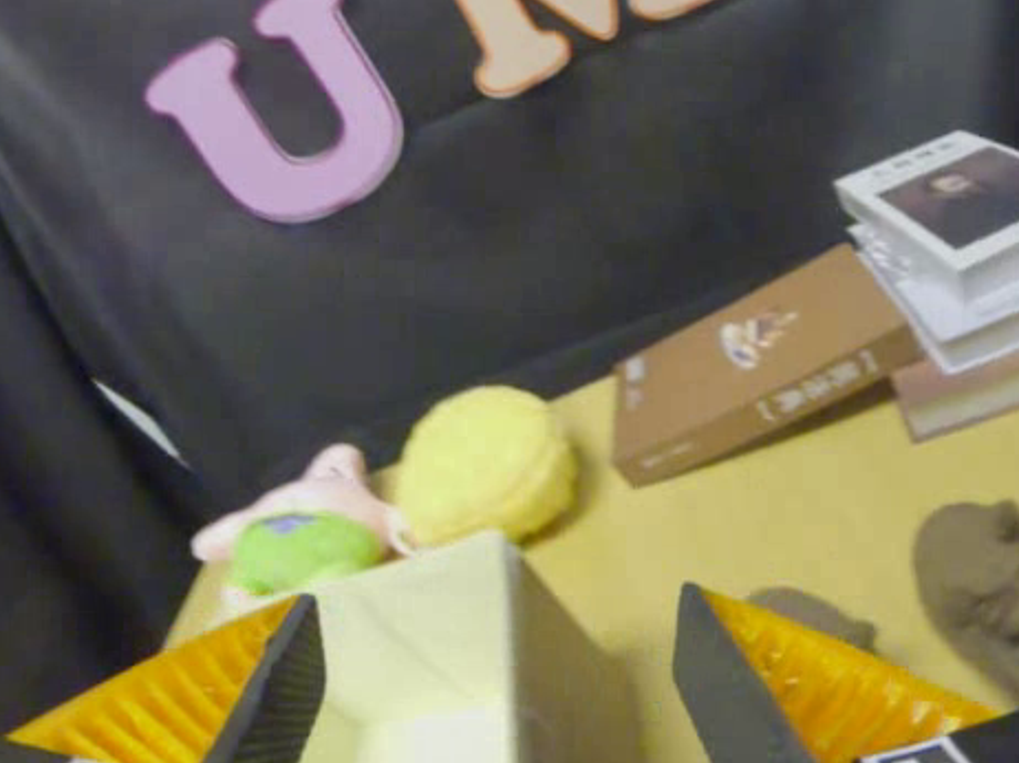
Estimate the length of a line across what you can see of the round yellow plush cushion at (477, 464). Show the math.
Physical size ~ 15.0 cm
Edges: (396, 469), (574, 460)
Size in the image = sqrt((574 - 396)**2 + (469 - 460)**2) = 178 px
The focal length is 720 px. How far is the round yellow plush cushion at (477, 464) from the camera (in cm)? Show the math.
Depth = focal length * physical size / size in the image = 720 * 15.0 / 178 = 60.7 cm
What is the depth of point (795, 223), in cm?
86.4
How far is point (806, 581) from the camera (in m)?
0.394
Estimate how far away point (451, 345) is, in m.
0.974
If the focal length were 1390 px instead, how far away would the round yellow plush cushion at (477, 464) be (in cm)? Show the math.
Depth = focal length * physical size / size in the image = 1390 * 15.0 / 178 = 117.1 cm
